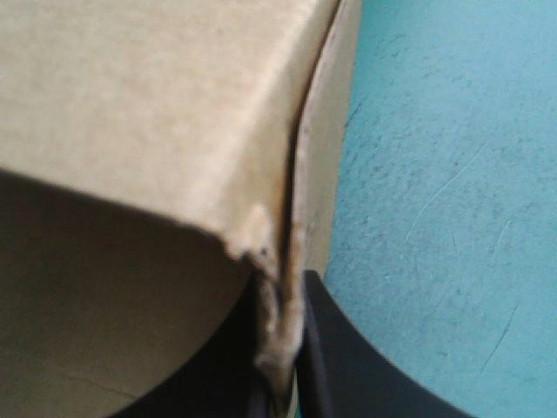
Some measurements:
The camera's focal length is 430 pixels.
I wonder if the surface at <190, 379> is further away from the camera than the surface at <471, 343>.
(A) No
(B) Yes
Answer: A
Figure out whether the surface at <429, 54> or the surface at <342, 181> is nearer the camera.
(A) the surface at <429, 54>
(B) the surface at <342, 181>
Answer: B
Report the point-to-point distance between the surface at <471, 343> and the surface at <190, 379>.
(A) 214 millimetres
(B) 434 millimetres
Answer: A
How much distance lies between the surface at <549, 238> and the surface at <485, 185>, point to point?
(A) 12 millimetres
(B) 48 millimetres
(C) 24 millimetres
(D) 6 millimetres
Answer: B
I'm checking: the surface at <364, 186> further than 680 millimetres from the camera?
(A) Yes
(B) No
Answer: B
